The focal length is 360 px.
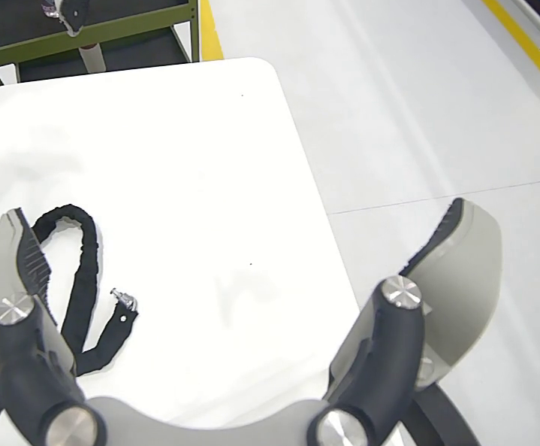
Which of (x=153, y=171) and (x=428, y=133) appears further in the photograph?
(x=428, y=133)

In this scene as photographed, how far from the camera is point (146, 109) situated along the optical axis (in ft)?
2.092

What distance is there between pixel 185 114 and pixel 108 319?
37.7cm

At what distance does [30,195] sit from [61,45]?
615 millimetres

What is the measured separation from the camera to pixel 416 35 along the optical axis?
1796mm

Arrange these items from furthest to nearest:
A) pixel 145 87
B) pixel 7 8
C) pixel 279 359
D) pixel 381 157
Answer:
pixel 381 157 > pixel 7 8 > pixel 145 87 > pixel 279 359

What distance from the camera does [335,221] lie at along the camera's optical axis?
1.306m

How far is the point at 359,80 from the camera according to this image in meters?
1.606

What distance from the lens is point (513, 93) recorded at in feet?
5.645

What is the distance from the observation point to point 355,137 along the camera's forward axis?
4.824 ft

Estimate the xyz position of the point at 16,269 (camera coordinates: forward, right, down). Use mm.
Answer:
(89, -68, 13)

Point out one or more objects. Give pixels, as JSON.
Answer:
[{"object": "cable lock", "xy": [84, 245]}]

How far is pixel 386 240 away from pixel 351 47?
3.172 feet

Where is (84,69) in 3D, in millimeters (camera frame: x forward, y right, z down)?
(1158, -670, -546)

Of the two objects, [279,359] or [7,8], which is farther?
[7,8]

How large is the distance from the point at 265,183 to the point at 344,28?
1486mm

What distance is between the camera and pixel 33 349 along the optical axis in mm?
71

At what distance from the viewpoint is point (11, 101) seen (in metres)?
0.606
